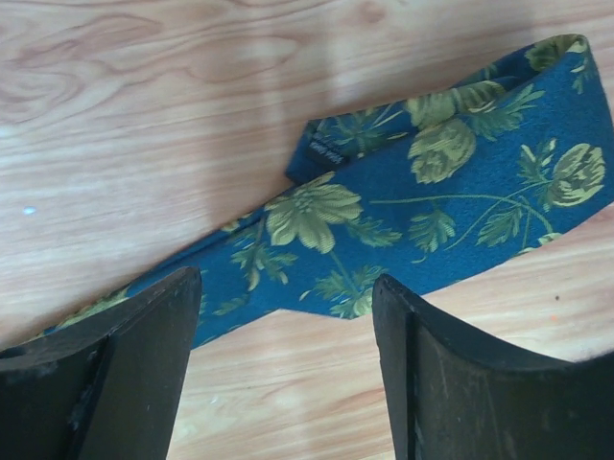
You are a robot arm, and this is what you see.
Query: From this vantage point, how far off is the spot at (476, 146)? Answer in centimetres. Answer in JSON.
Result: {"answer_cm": 14.2}
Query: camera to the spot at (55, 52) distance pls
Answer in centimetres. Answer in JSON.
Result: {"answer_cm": 14.8}
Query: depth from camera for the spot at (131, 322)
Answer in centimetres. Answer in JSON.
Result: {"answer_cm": 9.3}
